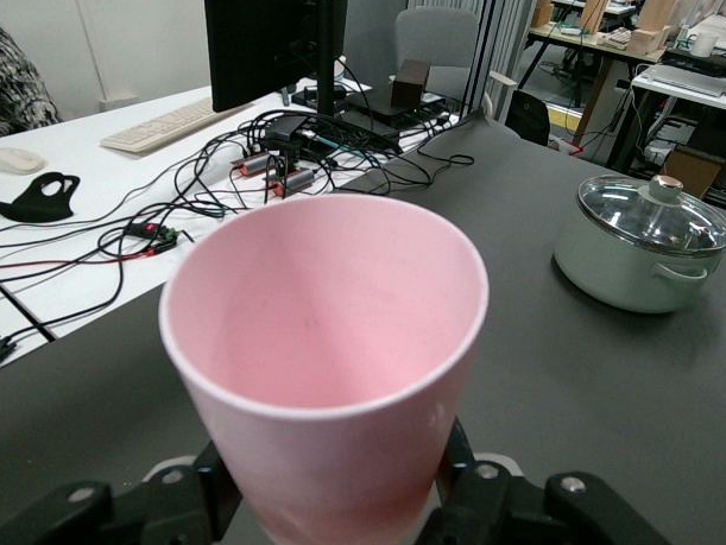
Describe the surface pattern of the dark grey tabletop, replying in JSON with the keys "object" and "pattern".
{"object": "dark grey tabletop", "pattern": "plain"}
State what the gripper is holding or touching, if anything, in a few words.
A pink cup
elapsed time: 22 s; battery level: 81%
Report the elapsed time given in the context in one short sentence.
The elapsed time is 22 s.
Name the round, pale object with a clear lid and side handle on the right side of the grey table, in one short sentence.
It is a cooking pot with a glass lid.
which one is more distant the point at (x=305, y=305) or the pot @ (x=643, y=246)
The pot @ (x=643, y=246).
